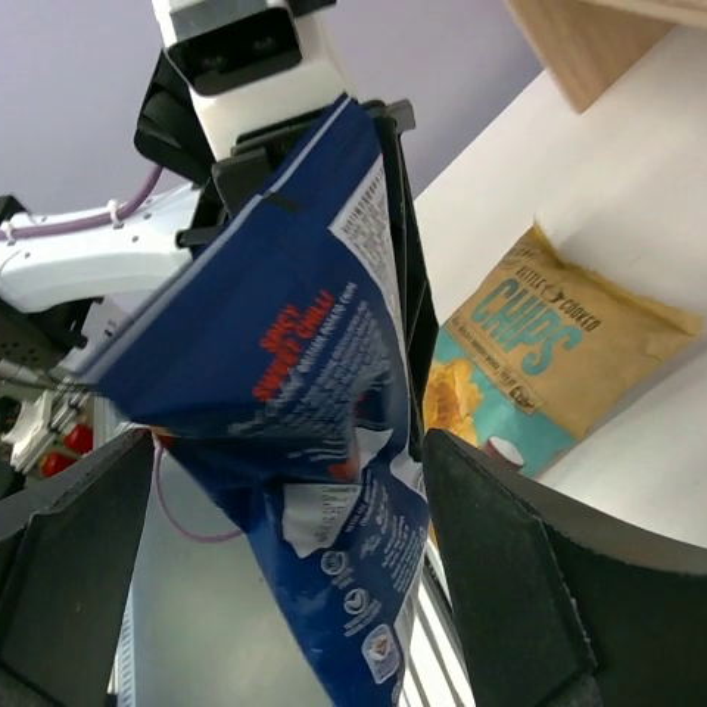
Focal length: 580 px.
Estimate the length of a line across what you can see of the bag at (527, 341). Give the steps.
Real size ≈ 16.4 cm
Edges: (474, 294), (607, 411)
Apparent size = sqrt((607 - 474)^2 + (411 - 294)^2) = 177 px
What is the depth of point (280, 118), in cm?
21.9
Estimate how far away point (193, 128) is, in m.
0.283
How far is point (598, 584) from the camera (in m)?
0.065
